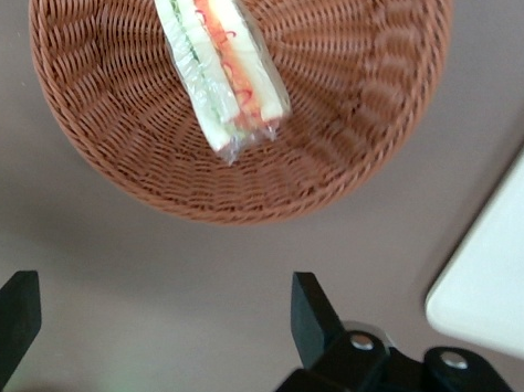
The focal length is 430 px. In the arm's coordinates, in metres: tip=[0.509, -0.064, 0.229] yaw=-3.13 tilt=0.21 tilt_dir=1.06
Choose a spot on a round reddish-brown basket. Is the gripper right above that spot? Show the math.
Round reddish-brown basket: pixel (98, 124)
Where the gripper would land: (212, 111)
Offset right in the picture ≈ -0.091 m
Offset up in the picture ≈ -0.002 m
Picture right, in the arm's axes = (cos(yaw), sin(yaw)) = (cos(-3.13), sin(-3.13)) = (-1.000, -0.012)
Picture up, in the arm's axes = (-sin(yaw), cos(yaw)) = (0.012, -1.000)
Move = offset right × picture right + offset up × picture up = -0.091 × (-1.000, -0.012) + (-0.002) × (0.012, -1.000) = (0.091, 0.003) m
Target = tip + move = (0.509, -0.064) + (0.091, 0.003) = (0.600, -0.061) m
Length of the move = √(0.091² + 0.003²) = 0.091 m
Lined up (within 0.02 m)? 0.091 ≥ 0.02, so no
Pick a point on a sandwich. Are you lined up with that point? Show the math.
Sandwich: pixel (220, 52)
Where the gripper would land: (212, 111)
Offset right in the picture ≈ 0.013 m
Offset up in the picture ≈ 0.066 m
Picture right, in the arm's axes = (cos(yaw), sin(yaw)) = (cos(-3.13), sin(-3.13)) = (-1.000, -0.012)
Picture up, in the arm's axes = (-sin(yaw), cos(yaw)) = (0.012, -1.000)
Move = offset right × picture right + offset up × picture up = 0.013 × (-1.000, -0.012) + 0.066 × (0.012, -1.000) = (-0.012, -0.066) m
Target = tip + move = (0.509, -0.064) + (-0.012, -0.066) = (0.497, -0.130) m
Length of the move = √((-0.012)² + (-0.066)²) = 0.067 m
Lined up (within 0.02 m)? 0.067 ≥ 0.02, so no
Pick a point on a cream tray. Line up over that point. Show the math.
Cream tray: pixel (509, 279)
Where the gripper would land: (212, 111)
Offset right in the picture ≈ 0.282 m
Offset up in the picture ≈ -0.164 m
Picture right, in the arm's axes = (cos(yaw), sin(yaw)) = (cos(-3.13), sin(-3.13)) = (-1.000, -0.012)
Picture up, in the arm's axes = (-sin(yaw), cos(yaw)) = (0.012, -1.000)
Move = offset right × picture right + offset up × picture up = 0.282 × (-1.000, -0.012) + (-0.164) × (0.012, -1.000) = (-0.284, 0.161) m
Target = tip + move = (0.509, -0.064) + (-0.284, 0.161) = (0.225, 0.097) m
Length of the move = √((-0.284)² + 0.161²) = 0.326 m
Already lined up (within 0.02 m)? 0.326 ≥ 0.02, so no
